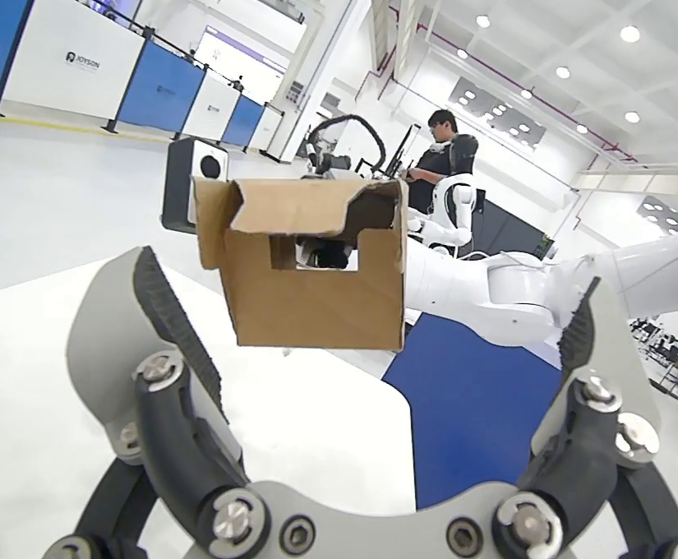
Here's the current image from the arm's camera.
From the camera, how far is the surface at 401,61? I need it in feet. Round it. Tell me briefly. Estimated at 22ft.
Estimate how far from the lens the surface at 40,8 is. I need it in feet. Round it. Tell me briefly. That's 9ft.
Find the depth of the surface at 478,90. I need it in feet. Round it. Tell me briefly. Approximately 22ft.
If you stretched a string from the surface at 525,204 straight to the surface at 25,438, how long would it be? I need it in feet. Round it. Tell me briefly. Best guess: 25ft.
In the actual world, the surface at 40,8 is how far from the surface at 630,468? I need it in feet. Round it. Tell me briefly. Straight line: 13ft.
